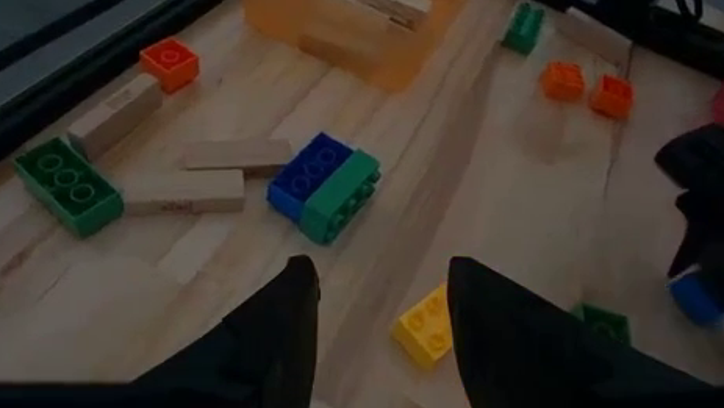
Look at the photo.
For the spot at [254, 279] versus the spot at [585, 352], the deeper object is the spot at [254, 279].
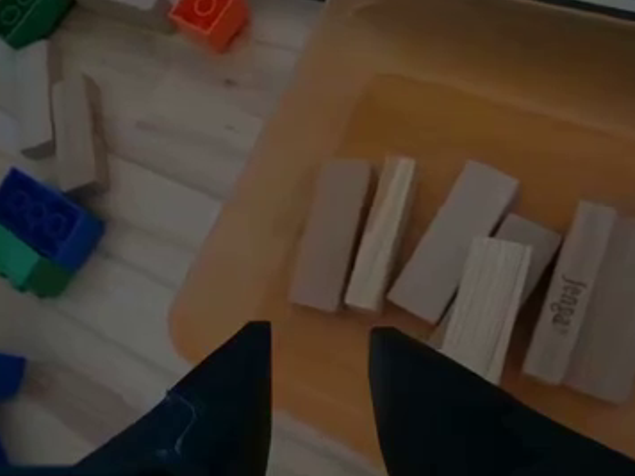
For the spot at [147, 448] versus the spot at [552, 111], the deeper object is the spot at [552, 111].
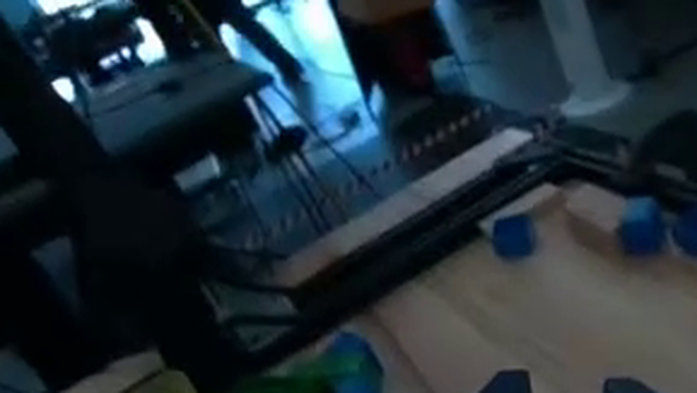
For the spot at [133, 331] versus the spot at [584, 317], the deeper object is the spot at [133, 331].
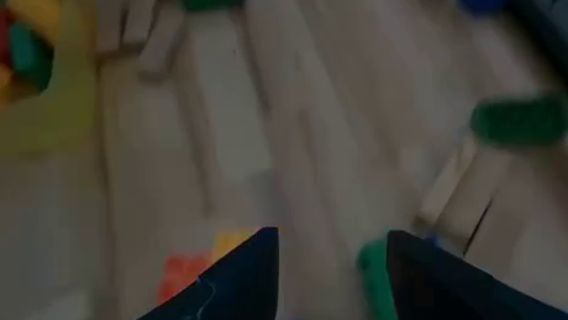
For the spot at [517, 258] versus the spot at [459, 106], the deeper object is the spot at [459, 106].
